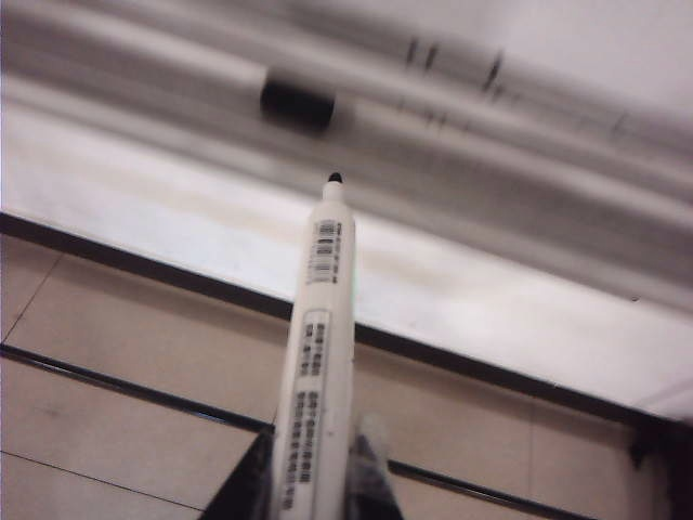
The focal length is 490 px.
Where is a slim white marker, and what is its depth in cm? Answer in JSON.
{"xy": [311, 433], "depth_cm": 9.2}
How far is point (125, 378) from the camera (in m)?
0.733
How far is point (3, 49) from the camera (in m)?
0.224
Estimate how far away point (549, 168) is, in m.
0.254
